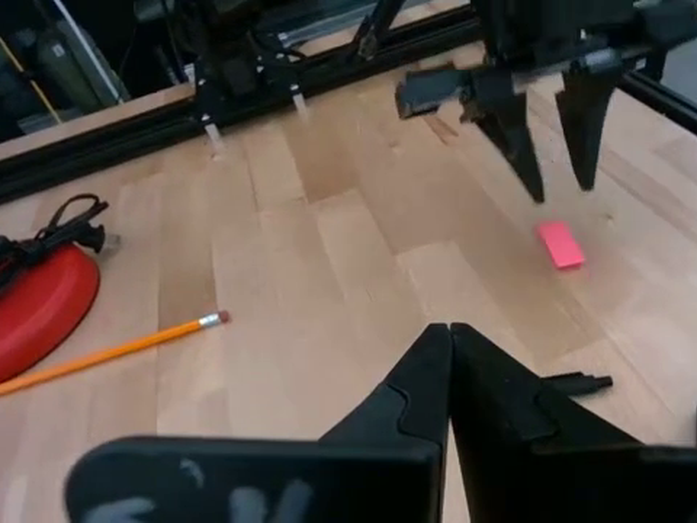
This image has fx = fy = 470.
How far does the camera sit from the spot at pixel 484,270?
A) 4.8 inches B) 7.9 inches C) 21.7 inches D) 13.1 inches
D
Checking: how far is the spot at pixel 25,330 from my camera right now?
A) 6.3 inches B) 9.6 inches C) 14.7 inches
C
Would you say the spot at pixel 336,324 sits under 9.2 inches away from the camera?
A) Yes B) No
B
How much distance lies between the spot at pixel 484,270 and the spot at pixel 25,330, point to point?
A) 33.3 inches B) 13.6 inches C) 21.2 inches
B
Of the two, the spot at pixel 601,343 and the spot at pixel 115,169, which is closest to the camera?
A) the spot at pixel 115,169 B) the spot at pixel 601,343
B
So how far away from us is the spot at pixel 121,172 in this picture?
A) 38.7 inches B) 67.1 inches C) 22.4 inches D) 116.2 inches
C
